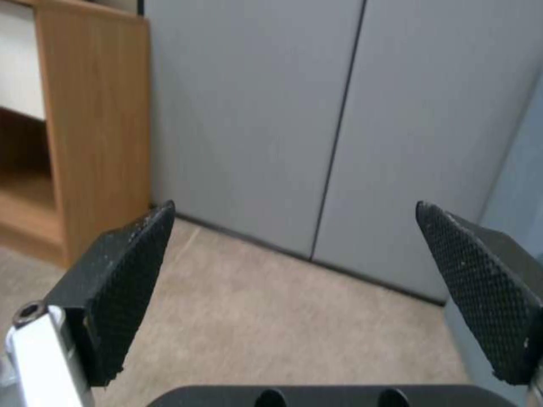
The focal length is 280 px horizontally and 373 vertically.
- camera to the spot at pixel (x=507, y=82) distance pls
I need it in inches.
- 22.2 inches
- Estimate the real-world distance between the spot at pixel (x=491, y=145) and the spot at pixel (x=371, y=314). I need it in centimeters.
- 39.8 centimeters
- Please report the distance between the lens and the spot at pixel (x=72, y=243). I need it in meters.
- 0.623 meters
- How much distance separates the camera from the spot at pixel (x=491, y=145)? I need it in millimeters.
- 604 millimeters
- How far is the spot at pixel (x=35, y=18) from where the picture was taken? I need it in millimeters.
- 470 millimeters
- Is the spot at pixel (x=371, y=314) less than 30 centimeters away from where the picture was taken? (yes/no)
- no
